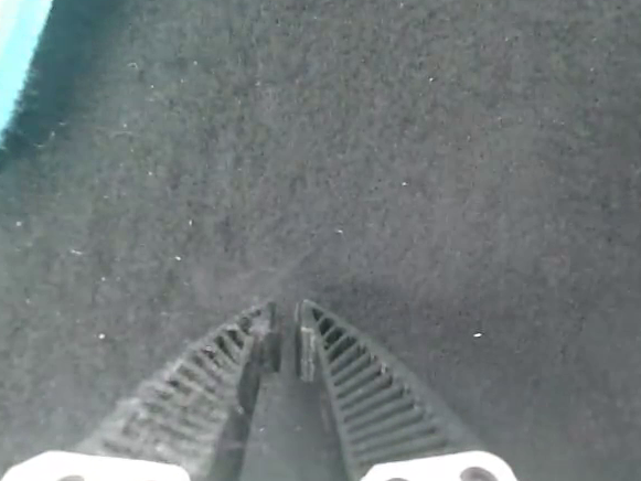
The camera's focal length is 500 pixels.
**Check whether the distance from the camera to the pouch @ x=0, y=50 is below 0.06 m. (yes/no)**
No

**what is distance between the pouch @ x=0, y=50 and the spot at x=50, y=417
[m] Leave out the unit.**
0.105

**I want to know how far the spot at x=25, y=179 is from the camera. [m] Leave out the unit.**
0.145

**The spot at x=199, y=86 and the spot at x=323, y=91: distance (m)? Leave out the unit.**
0.037

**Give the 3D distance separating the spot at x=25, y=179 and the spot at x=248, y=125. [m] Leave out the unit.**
0.066

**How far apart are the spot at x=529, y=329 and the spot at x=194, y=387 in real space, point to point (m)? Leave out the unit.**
0.090

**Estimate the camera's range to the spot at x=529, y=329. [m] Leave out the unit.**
0.136

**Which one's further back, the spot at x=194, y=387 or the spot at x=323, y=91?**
spot at x=323, y=91

